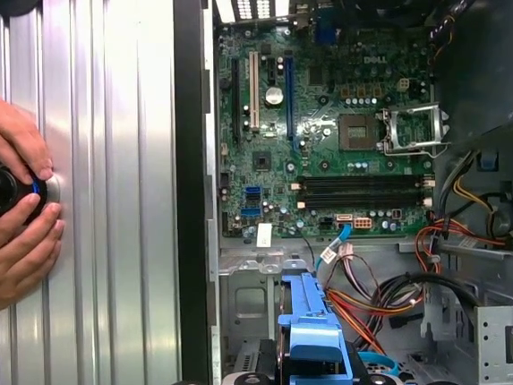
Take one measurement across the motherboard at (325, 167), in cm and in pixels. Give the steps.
Physical span ≈ 22.4 cm
Opposite edges: (324, 42), (326, 236)
Span in pixels = √((326 − 324)² + (236 − 42)²) = 194 px
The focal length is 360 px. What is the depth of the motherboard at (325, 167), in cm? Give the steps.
Distance from the camera = focal length × physical span / span in pixels = 360 × 22.4 / 194 = 41.6 cm
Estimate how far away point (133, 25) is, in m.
0.42
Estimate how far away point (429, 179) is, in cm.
39.3
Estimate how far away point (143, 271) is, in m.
0.42
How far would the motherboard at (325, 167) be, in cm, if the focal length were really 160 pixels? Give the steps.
Distance from the camera = focal length × physical span / span in pixels = 160 × 22.4 / 194 = 18.5 cm
